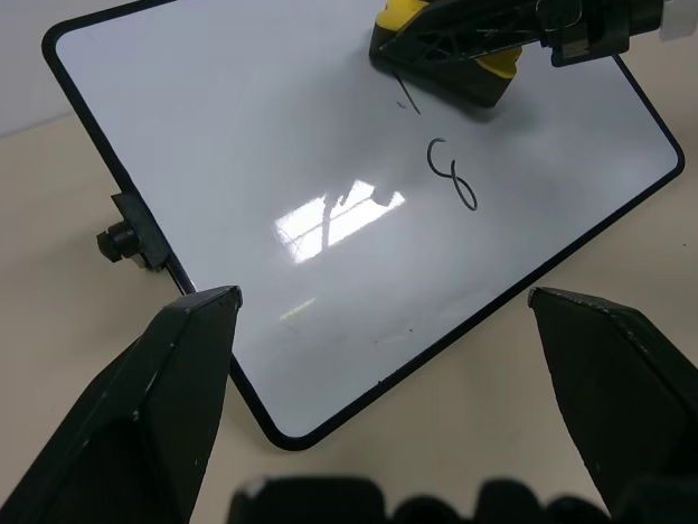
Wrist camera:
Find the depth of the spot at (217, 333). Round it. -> 9 centimeters, roughly.
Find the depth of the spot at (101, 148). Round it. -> 13 centimeters, roughly.
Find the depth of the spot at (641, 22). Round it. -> 15 centimeters, roughly.
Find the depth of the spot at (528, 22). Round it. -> 15 centimeters, roughly.
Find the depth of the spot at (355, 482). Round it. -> 8 centimeters, roughly.
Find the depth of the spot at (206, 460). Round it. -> 8 centimeters, roughly.
